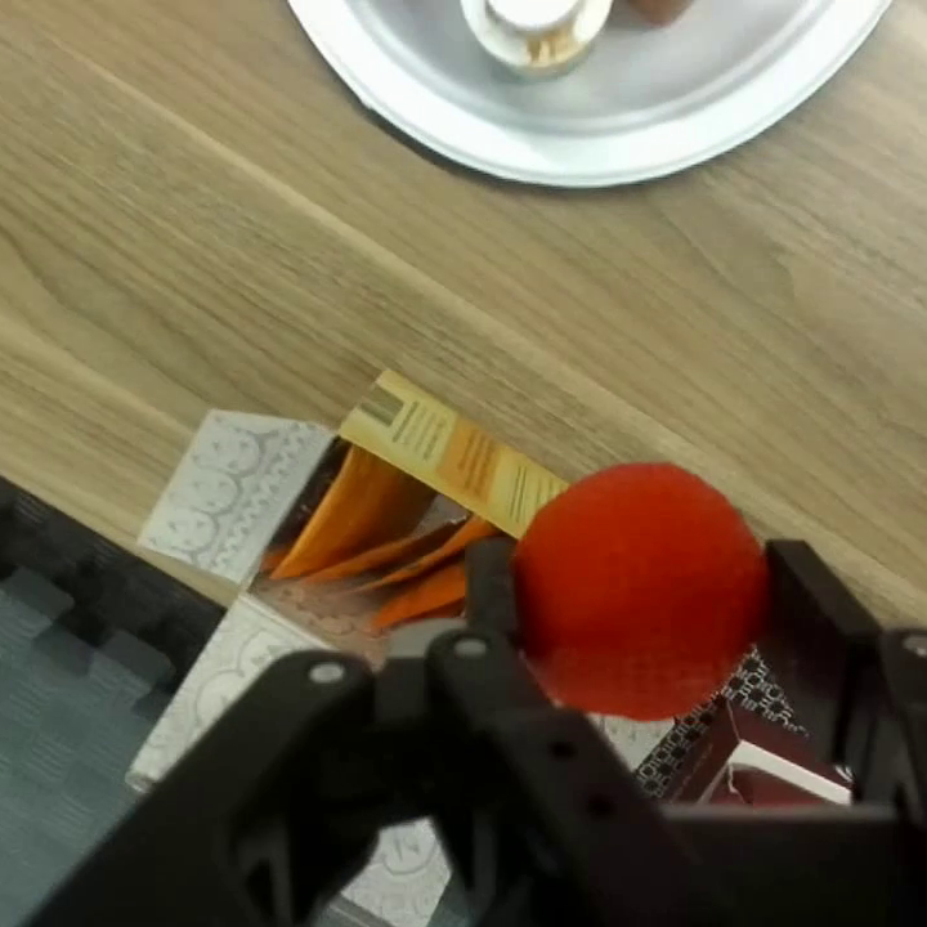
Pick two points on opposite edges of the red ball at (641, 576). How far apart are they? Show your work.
Actual size ~ 4.4 cm
Opposite edges: (633, 464), (653, 722)
Apparent size = sqrt((653 - 633)**2 + (722 - 464)**2) = 259 px
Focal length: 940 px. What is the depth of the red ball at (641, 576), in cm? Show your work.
Distance = focal length * actual size / apparent size = 940 * 4.4 / 259 = 16.0 cm
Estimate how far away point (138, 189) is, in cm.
35.4
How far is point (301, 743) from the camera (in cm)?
10.4
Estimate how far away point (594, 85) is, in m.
0.320
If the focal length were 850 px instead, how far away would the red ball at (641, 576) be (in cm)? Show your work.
Distance = focal length * actual size / apparent size = 850 * 4.4 / 259 = 14.4 cm
